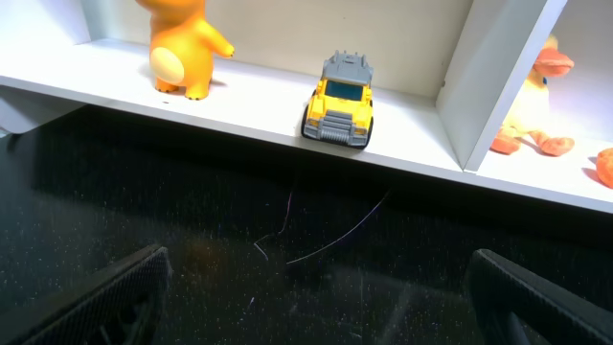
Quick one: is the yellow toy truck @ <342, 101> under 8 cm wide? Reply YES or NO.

YES

